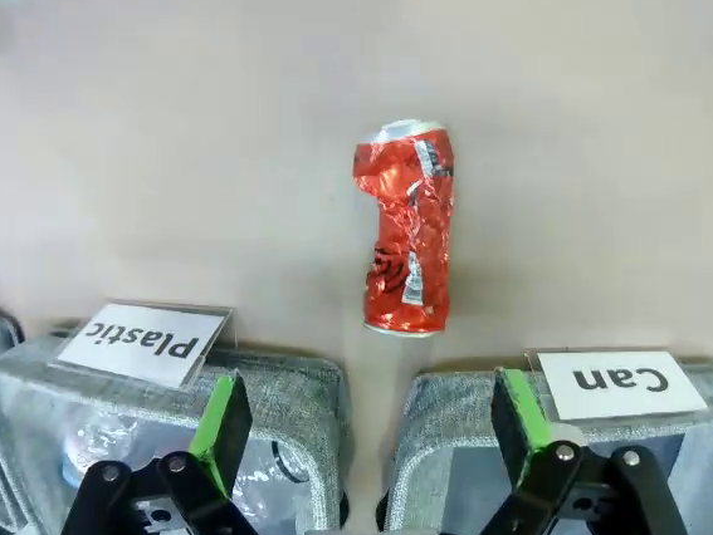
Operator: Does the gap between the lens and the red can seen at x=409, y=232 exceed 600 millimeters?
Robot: no
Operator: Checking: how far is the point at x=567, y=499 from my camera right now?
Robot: roughly 84 millimeters
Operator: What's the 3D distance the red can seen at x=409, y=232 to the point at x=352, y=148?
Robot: roughly 74 millimeters
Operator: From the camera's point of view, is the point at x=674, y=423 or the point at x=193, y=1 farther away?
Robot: the point at x=193, y=1
